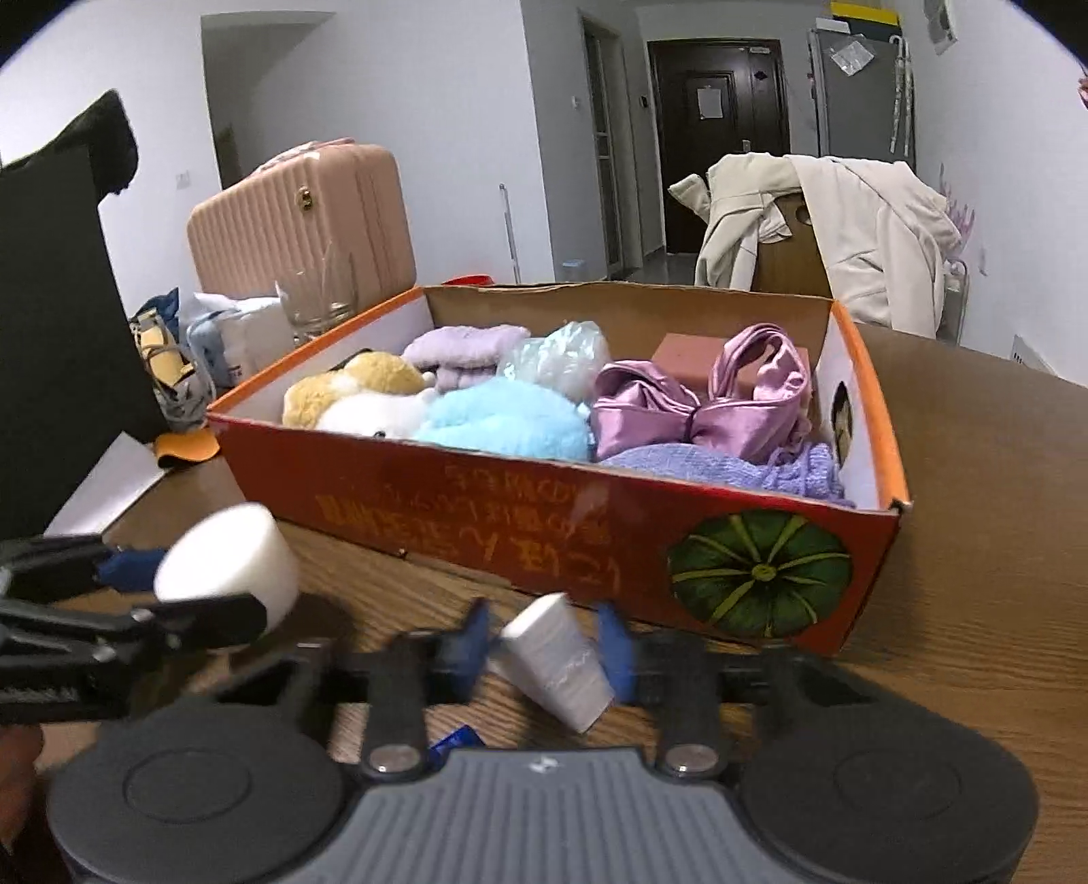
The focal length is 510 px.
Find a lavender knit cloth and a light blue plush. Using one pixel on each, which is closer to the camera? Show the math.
Lavender knit cloth: at (814, 474), depth ≈ 15.5 cm
Light blue plush: at (504, 415), depth ≈ 24.0 cm
Compare the depths: 15.5 < 24.0
Closer: lavender knit cloth
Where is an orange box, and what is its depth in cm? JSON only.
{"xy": [727, 563], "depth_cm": 14.8}
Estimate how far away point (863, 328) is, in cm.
42.2
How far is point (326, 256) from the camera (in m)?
0.487
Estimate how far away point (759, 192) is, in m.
0.808
